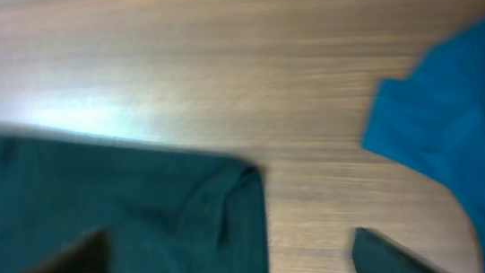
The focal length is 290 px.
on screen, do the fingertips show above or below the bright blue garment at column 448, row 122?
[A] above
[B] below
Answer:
B
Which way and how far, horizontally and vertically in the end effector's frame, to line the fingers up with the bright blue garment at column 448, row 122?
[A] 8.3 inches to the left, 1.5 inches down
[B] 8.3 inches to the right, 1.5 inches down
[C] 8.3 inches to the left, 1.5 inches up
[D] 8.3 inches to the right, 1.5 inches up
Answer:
B
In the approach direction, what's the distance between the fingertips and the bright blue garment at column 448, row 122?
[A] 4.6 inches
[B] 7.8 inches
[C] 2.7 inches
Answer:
B
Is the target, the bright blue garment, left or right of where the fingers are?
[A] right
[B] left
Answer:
A
